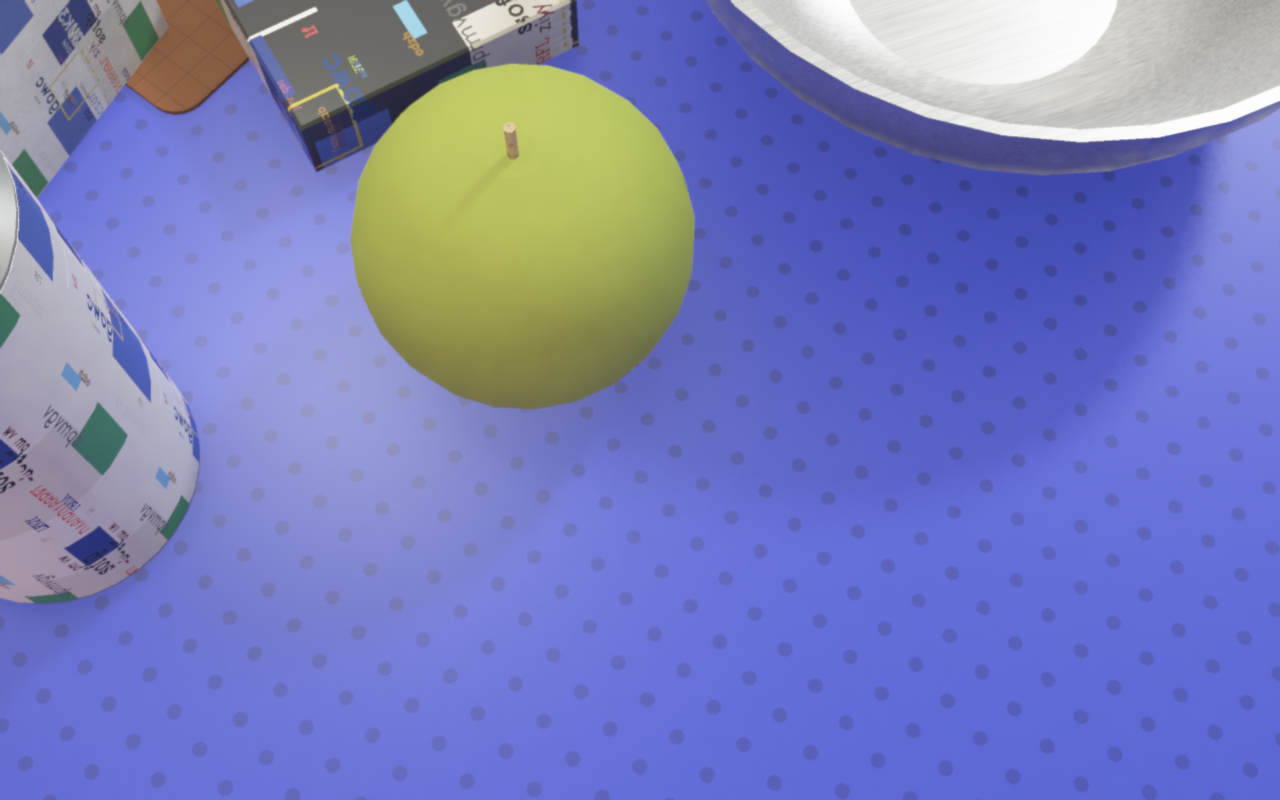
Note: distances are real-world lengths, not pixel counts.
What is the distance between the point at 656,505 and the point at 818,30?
142mm

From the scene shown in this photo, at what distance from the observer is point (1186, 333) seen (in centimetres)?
36.8

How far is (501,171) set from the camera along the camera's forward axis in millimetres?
300

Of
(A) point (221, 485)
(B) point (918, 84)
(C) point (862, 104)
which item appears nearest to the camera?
(C) point (862, 104)

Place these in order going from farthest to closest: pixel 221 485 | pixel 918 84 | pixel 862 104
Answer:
pixel 918 84 → pixel 221 485 → pixel 862 104

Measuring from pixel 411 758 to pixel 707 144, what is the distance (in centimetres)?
17.7

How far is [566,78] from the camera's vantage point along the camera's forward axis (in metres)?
0.319

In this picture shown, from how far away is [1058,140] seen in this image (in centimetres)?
31.2

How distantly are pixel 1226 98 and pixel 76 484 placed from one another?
0.285 m

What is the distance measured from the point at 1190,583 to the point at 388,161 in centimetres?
21.1

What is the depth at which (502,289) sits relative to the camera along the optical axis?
0.299 meters

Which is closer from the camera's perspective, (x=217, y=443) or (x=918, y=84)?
(x=217, y=443)

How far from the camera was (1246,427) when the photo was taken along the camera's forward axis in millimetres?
359

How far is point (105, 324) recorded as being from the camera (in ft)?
0.938

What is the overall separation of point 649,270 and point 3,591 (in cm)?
16.2

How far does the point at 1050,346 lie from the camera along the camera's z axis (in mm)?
366

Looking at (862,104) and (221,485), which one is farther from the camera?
(221,485)

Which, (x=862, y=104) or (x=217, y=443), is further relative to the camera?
(x=217, y=443)

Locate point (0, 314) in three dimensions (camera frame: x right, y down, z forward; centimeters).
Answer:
(-10.7, -1.4, 24.1)

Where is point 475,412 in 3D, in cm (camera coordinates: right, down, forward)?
(-4.1, 0.3, 35.8)

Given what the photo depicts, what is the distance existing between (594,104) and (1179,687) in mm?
189

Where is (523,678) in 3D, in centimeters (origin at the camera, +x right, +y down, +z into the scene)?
(-2.7, 6.4, 33.3)

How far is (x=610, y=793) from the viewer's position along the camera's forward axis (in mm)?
324
